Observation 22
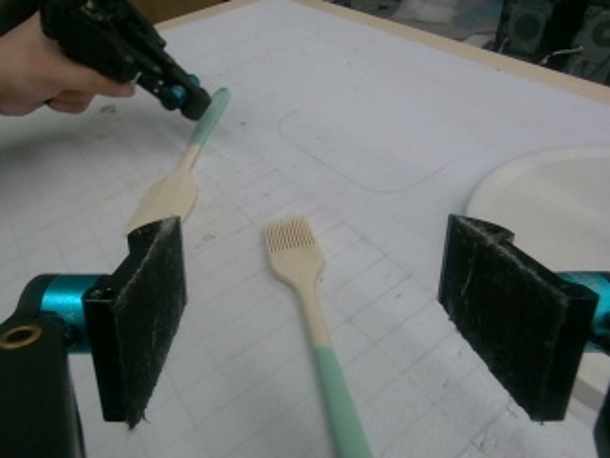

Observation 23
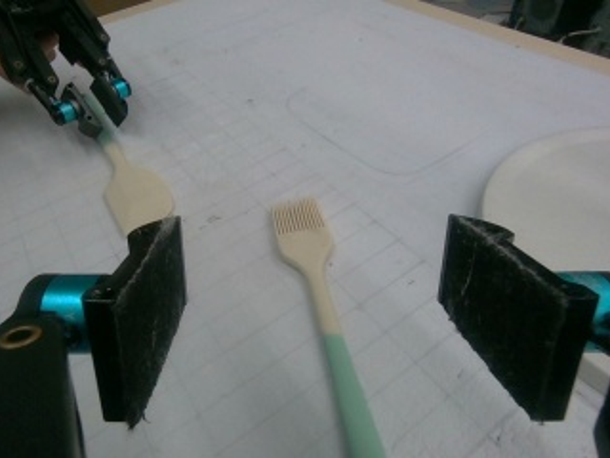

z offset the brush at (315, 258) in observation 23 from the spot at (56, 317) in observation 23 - 6.6in
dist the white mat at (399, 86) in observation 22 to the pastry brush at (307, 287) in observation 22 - 10.3in
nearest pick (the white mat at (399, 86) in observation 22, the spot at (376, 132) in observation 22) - The spot at (376, 132) in observation 22
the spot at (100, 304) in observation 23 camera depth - 2.6in
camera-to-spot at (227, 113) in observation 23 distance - 13.9in
